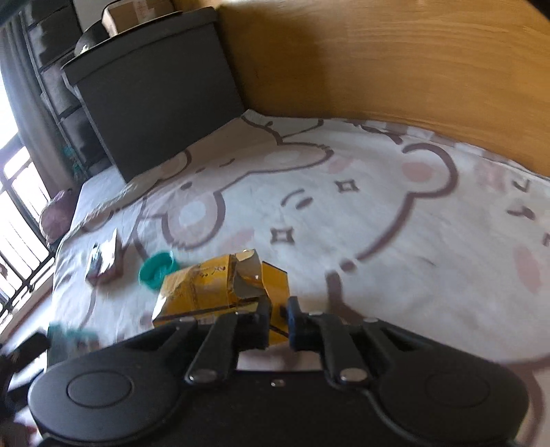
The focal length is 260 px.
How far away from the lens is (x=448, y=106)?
9.98 inches

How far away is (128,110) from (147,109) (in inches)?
1.80

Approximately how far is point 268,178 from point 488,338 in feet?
1.096

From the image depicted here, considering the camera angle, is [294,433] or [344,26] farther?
[344,26]

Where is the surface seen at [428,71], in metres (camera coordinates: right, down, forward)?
(0.194, -0.221, 0.240)

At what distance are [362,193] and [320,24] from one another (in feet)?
0.977

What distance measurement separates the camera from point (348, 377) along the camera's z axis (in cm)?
5.4

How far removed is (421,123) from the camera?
1.001 ft

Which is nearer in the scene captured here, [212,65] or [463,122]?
[463,122]

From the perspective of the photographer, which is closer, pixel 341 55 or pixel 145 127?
pixel 341 55

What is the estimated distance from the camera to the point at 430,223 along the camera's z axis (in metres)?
0.216

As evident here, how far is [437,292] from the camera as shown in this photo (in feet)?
0.548

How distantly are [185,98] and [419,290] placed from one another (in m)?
0.586

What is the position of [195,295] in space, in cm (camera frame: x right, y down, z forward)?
(-4.9, 3.2, 13.8)

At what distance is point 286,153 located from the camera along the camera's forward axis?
414 mm

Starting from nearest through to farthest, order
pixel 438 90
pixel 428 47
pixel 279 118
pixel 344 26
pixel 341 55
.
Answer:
pixel 428 47 < pixel 438 90 < pixel 344 26 < pixel 341 55 < pixel 279 118

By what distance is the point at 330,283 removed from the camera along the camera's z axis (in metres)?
0.206

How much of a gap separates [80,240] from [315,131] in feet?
1.721

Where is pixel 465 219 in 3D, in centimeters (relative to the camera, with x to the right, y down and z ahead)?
(18.2, -1.9, 20.4)

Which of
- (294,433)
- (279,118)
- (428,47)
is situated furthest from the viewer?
(279,118)

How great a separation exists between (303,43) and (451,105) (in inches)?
10.80

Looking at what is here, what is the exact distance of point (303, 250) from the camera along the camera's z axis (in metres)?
0.243

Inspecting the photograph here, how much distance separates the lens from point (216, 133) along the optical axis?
566mm
